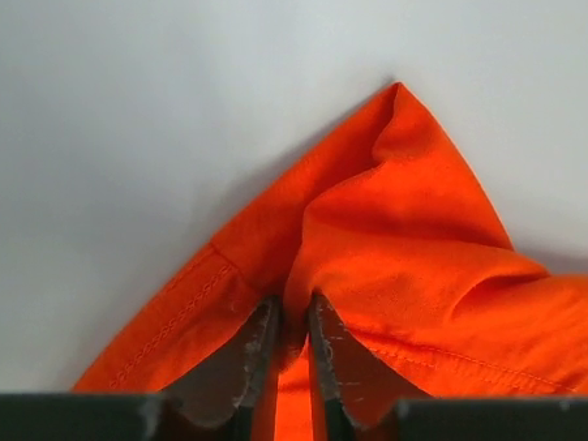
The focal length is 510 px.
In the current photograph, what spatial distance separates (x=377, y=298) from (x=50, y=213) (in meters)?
0.098

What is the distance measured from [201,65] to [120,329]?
73mm

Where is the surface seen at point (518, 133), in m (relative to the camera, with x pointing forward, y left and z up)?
(0.175, -0.078, 0.030)

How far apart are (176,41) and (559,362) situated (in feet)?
0.603

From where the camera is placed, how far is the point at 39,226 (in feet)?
0.399

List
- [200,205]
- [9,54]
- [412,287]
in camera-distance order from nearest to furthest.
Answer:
[9,54]
[200,205]
[412,287]

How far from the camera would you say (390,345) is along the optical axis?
17.0 cm

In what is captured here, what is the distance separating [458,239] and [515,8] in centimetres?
7.6

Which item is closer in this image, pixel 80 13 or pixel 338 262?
pixel 80 13

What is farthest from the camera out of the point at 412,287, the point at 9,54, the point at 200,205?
the point at 412,287

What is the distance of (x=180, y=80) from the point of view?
0.126 meters

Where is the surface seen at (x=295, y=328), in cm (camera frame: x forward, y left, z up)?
(14.8, 0.0, -3.2)

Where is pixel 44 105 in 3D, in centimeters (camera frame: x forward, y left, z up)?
(11.6, 5.7, 2.6)

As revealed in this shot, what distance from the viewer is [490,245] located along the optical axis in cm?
17.8

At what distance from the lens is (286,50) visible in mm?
135

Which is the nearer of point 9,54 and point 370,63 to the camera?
point 9,54

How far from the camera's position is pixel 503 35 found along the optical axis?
0.533 feet

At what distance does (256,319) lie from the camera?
0.120 m

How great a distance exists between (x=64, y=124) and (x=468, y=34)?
119 millimetres

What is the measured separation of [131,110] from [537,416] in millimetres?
114

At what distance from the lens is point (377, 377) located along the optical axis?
0.276 feet

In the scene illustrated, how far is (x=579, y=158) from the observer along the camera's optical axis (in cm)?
19.1

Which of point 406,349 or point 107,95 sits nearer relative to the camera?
point 107,95
